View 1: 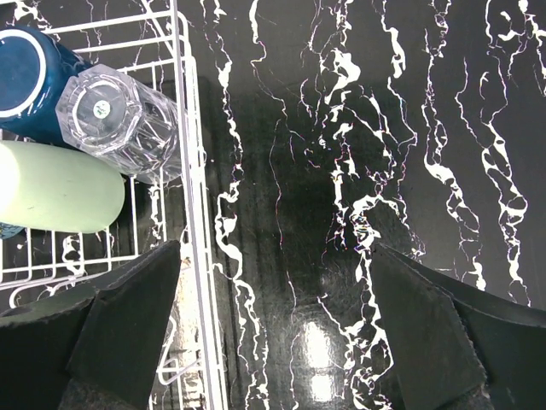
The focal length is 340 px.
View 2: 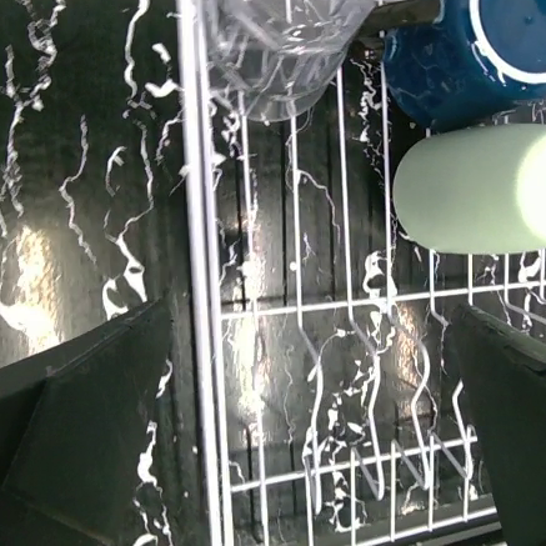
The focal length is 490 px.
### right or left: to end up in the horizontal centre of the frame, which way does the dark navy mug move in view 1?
right

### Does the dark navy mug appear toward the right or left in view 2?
right

